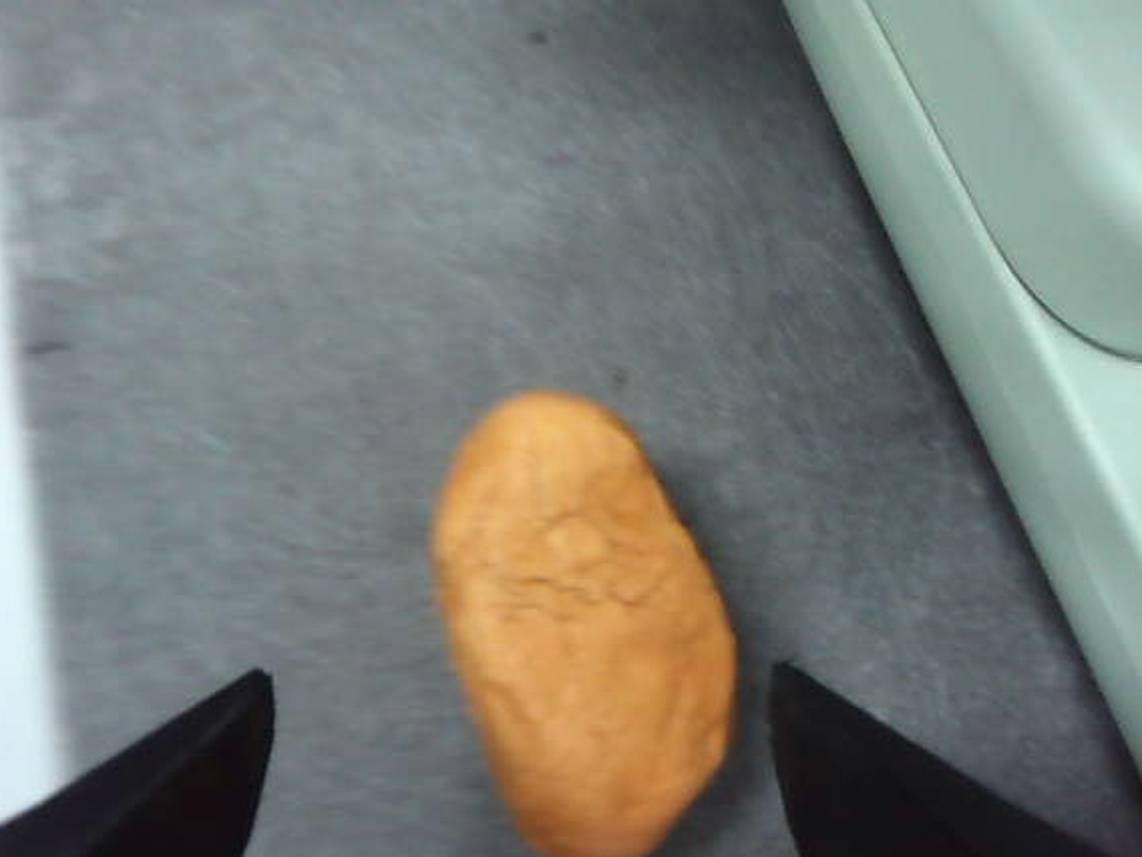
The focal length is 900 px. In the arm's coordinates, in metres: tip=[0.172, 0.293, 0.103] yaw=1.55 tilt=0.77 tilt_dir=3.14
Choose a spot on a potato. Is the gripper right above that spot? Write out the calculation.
Potato: pixel (586, 620)
Where the gripper would land: (527, 732)
Offset right in the image ≈ 0.011 m
Offset up in the image ≈ 0.019 m
Image right, in the arm's axes = (cos(yaw), sin(yaw)) = (cos(1.55), sin(1.55)) = (0.021, 1.000)
Image up, in the arm's axes = (-sin(yaw), cos(yaw)) = (-1.000, 0.021)
Move = offset right × image right + offset up × image up = 0.011 × (0.021, 1.000) + 0.019 × (-1.000, 0.021) = (-0.019, 0.011) m
Target = tip + move = (0.172, 0.293) + (-0.019, 0.011) = (0.153, 0.304) m
Length of the move = √((-0.019)² + 0.011²) = 0.022 m
Lined up (within 0.02 m)? 0.022 ≥ 0.02, so no
